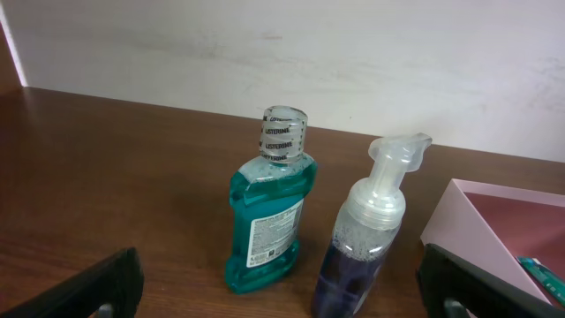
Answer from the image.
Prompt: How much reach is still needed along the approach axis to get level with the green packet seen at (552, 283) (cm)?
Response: 15.3

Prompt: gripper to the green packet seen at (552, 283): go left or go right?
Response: right

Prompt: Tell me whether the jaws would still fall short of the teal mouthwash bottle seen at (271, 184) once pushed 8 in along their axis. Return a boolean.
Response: false

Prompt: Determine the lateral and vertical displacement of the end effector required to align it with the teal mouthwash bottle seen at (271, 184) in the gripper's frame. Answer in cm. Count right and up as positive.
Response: -0.8, -3.4

